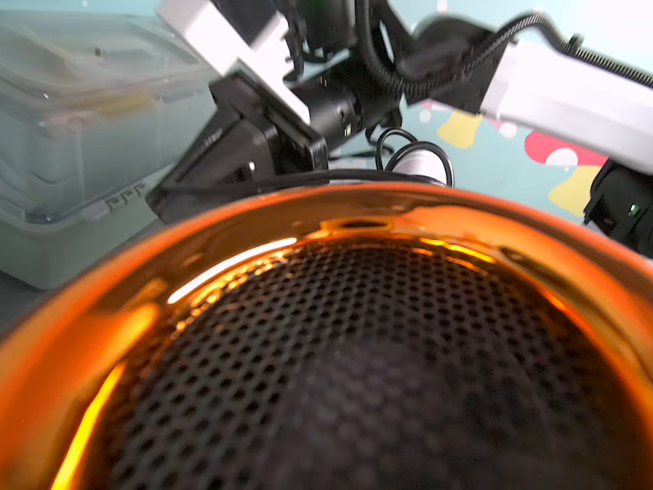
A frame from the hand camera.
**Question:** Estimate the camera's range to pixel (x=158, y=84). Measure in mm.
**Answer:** approximately 444mm

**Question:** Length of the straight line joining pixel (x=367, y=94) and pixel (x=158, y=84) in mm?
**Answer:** approximately 318mm

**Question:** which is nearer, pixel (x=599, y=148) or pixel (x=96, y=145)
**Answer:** pixel (x=599, y=148)

